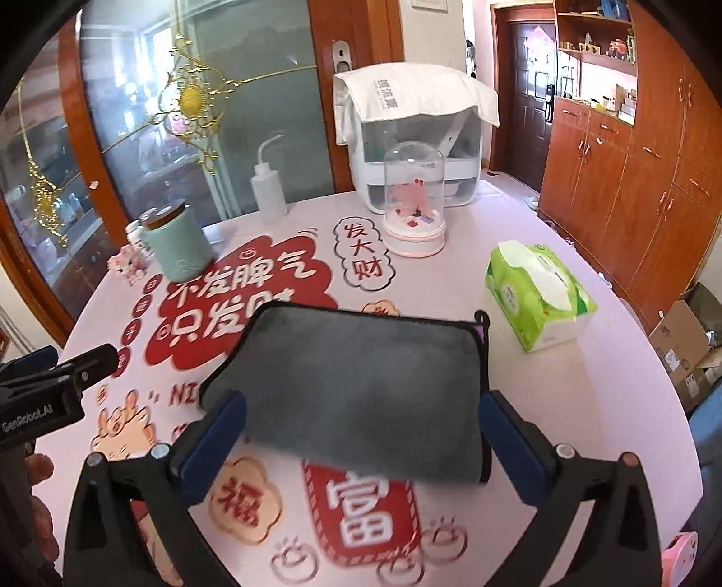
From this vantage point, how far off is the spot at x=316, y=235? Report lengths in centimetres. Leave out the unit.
50.5

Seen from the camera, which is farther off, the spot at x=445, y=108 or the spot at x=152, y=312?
spot at x=152, y=312

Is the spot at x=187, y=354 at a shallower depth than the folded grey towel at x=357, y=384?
no

